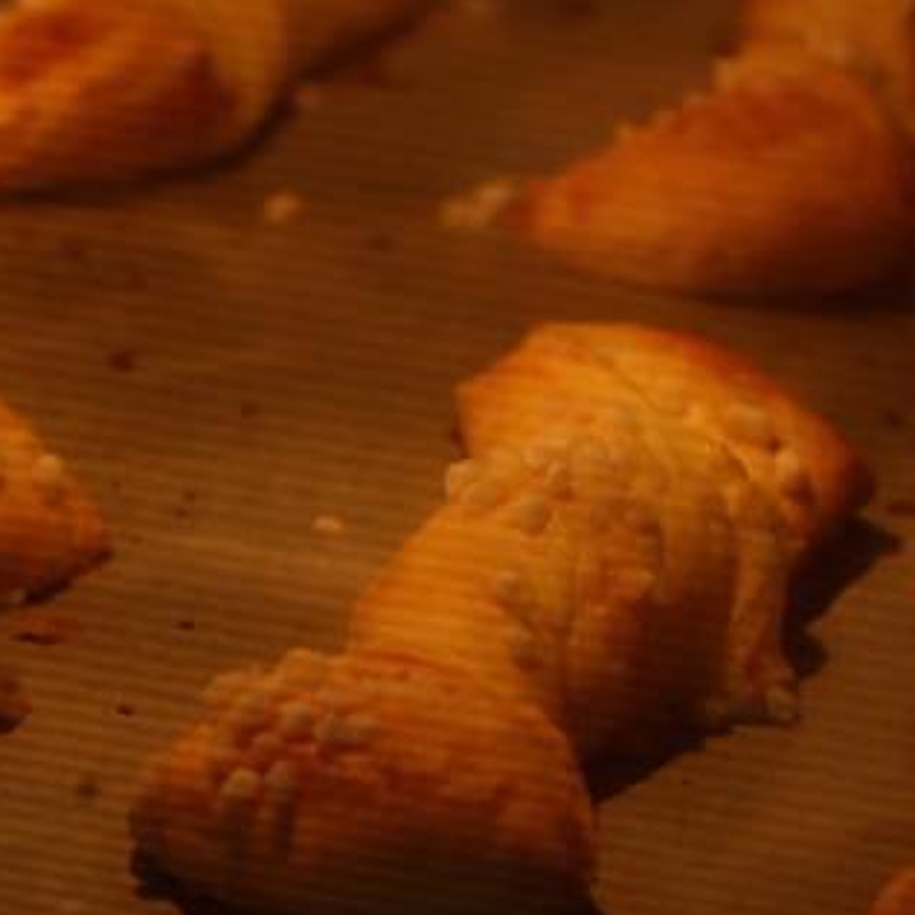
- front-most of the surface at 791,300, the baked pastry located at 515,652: The baked pastry located at 515,652.
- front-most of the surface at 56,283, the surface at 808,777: The surface at 808,777.
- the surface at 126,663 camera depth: 53.5 cm.
